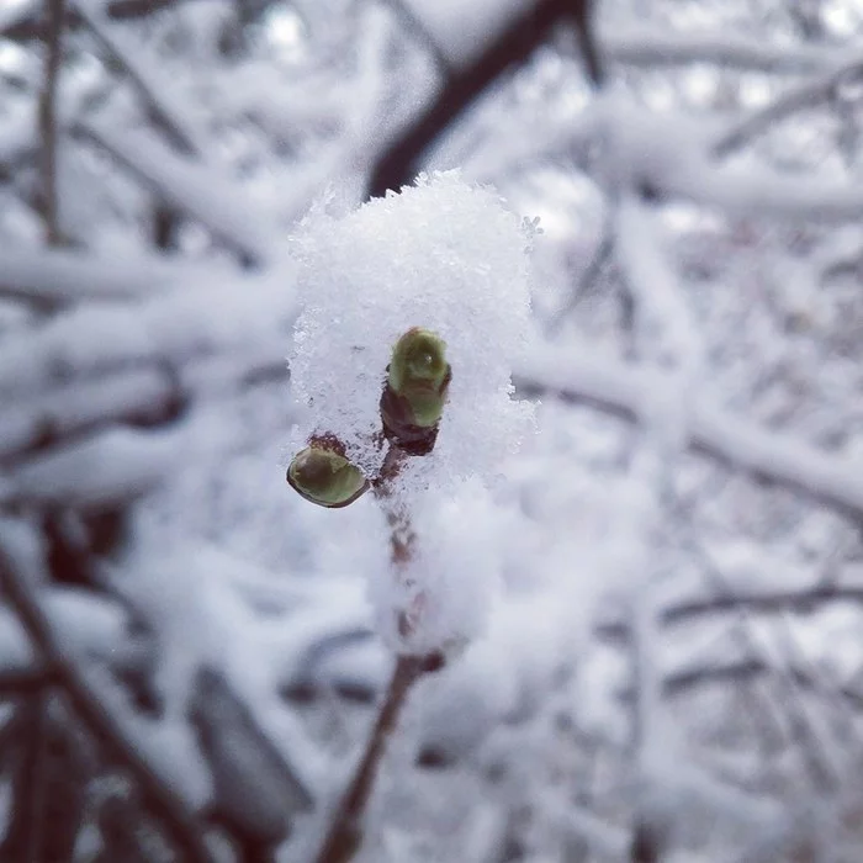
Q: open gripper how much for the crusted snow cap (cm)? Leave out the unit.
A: 1.9
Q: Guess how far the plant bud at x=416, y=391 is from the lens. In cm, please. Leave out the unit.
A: 7.4
